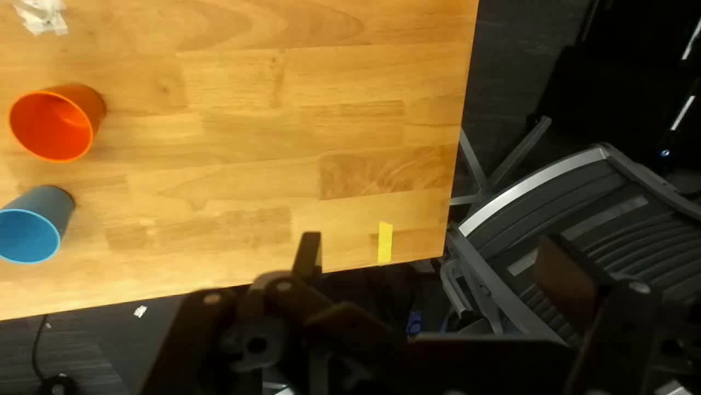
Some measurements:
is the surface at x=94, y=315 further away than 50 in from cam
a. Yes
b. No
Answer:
b
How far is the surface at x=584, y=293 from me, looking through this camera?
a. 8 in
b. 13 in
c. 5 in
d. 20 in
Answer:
c
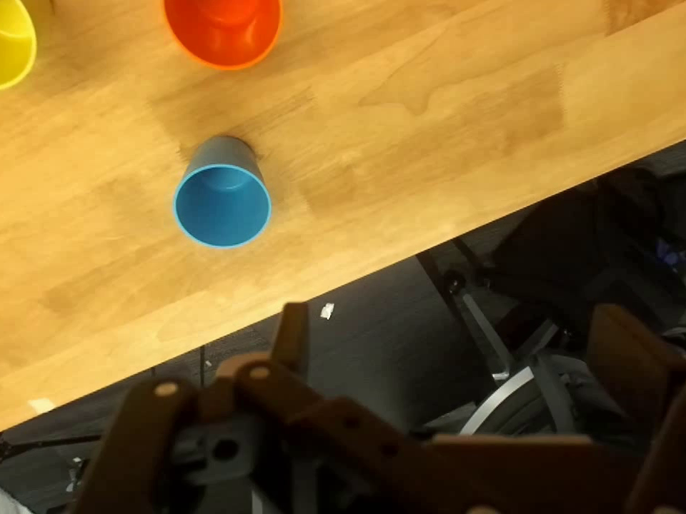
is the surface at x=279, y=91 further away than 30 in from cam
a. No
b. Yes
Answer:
a
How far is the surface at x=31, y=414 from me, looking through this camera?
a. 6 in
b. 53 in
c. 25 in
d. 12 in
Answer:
c
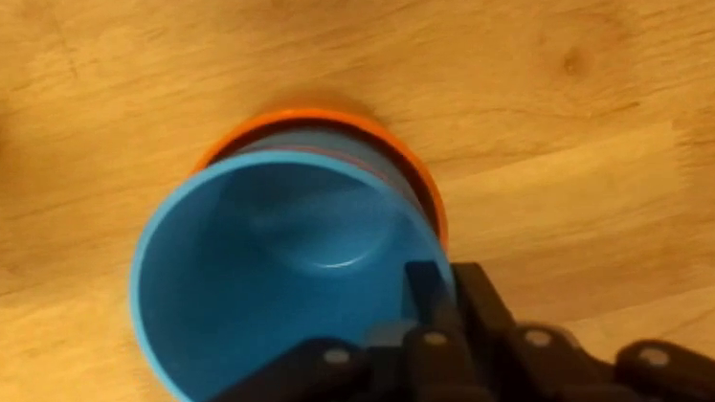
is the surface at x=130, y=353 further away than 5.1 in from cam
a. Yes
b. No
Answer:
a
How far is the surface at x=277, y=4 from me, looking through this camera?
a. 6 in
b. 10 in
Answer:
b
